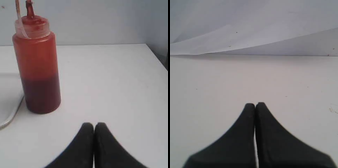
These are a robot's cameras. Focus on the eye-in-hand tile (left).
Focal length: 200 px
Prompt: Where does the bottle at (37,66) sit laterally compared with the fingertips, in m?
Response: 0.086 m to the left

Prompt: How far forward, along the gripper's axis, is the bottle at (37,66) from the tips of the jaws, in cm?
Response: 23.2 cm

